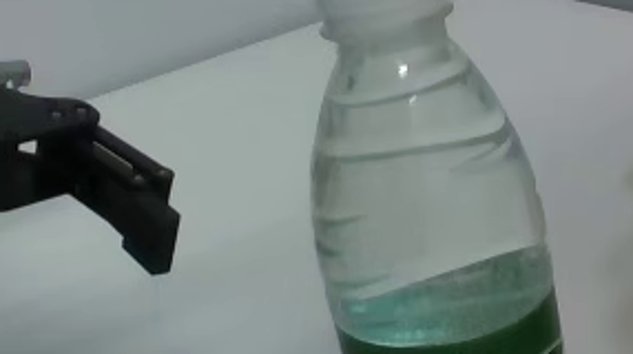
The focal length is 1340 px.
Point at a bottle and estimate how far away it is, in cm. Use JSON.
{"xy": [428, 217], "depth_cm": 32.9}
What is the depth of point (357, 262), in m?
0.339
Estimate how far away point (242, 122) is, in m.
0.808
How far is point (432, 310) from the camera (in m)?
0.334
